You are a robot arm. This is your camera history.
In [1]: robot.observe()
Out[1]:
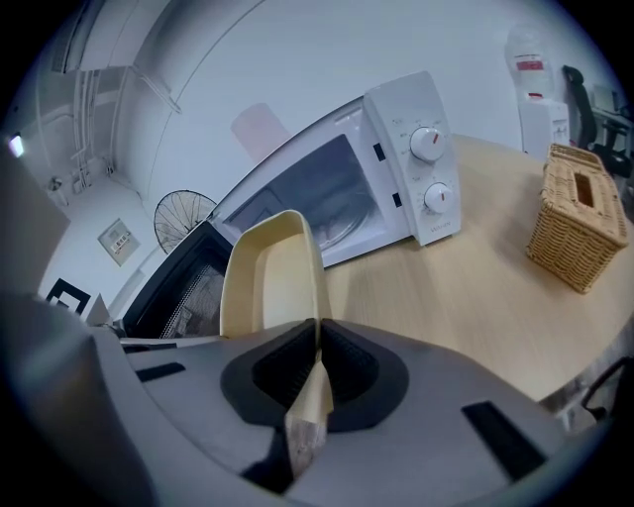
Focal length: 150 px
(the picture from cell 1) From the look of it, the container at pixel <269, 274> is 189 mm from the camera.
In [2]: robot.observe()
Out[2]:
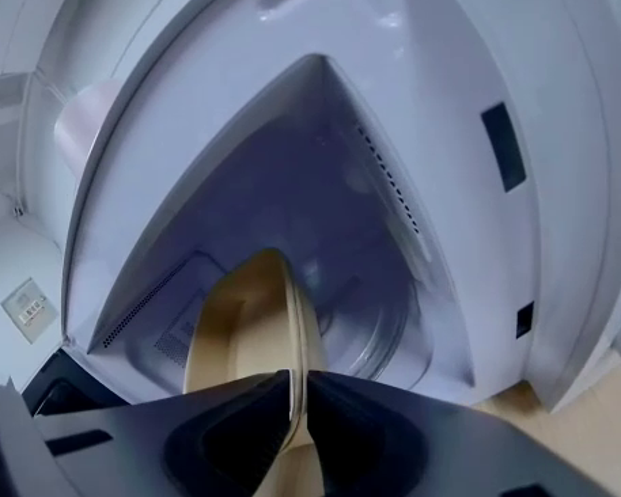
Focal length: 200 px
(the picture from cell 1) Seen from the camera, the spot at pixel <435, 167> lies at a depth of 147 mm.
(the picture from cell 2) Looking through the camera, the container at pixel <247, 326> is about 175 mm away.
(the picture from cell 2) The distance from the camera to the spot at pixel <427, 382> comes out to 117 mm.
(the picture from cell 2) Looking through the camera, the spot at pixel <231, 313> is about 189 mm away.
